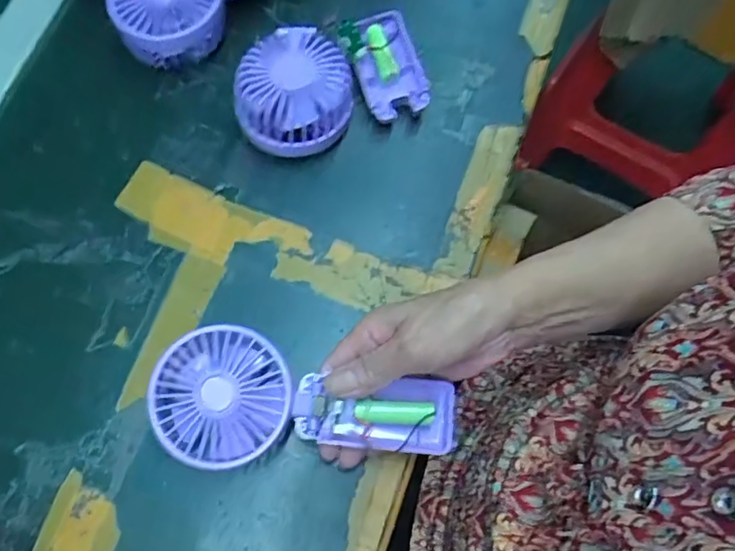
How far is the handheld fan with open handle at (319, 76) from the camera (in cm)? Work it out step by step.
Endpoints: (235, 117), (415, 47)
Physical size ≈ 14.4 cm
Size in the image = √((415 − 235)² + (117 − 47)²) = 193 px
Focal length ≈ 560 px
Distance from the camera = focal length × physical size / size in the image = 560 × 14.4 / 193 = 41.8 cm
